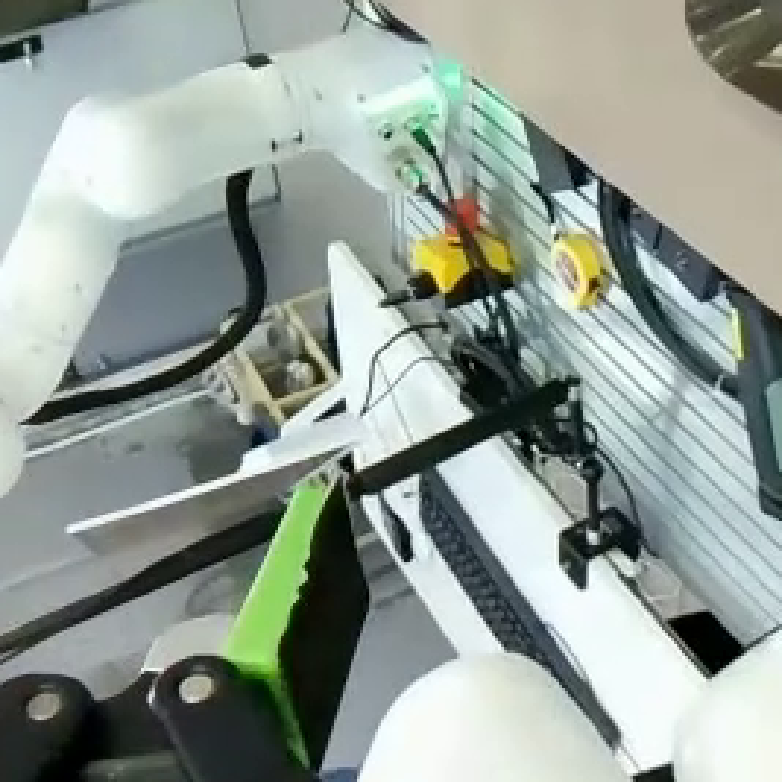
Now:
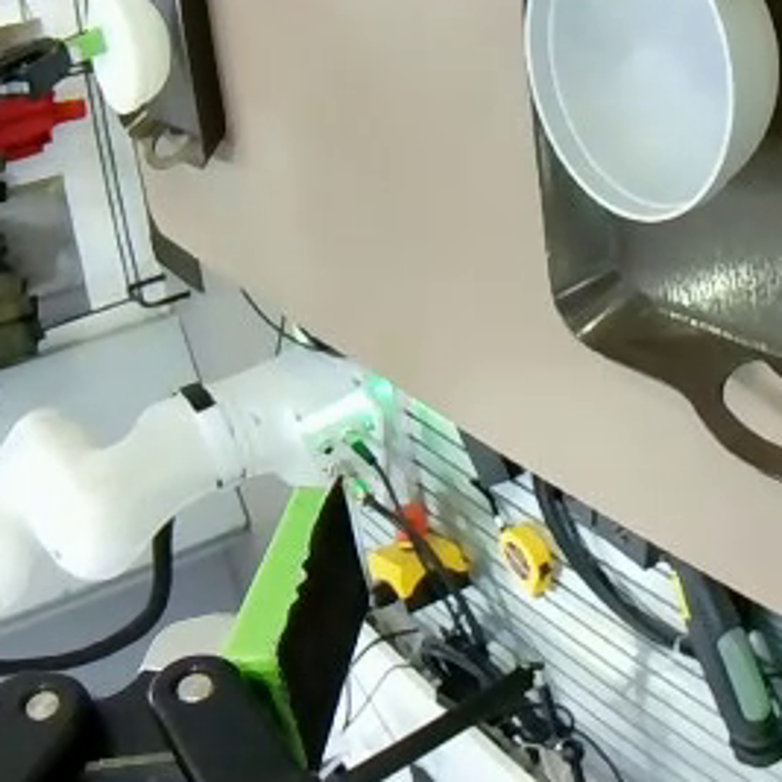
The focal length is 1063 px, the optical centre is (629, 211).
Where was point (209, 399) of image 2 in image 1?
[268, 60]
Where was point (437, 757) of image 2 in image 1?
[453, 462]
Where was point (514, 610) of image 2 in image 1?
[553, 319]
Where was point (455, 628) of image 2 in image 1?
[490, 329]
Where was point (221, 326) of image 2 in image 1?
out of view
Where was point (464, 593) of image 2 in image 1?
[504, 294]
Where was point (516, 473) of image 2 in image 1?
[582, 181]
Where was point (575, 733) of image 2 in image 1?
[596, 452]
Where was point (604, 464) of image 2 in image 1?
[703, 192]
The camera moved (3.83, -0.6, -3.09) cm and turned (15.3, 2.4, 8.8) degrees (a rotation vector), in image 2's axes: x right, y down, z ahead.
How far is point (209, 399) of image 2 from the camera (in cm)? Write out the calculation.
Match in image 1: (268, 60)
Lens distortion: too large to triangulate
Depth by eye ≈ 104.5 cm
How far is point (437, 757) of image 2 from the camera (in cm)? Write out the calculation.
Match in image 1: (453, 462)
Lens distortion: too large to triangulate
Depth by eye ≈ 118.6 cm
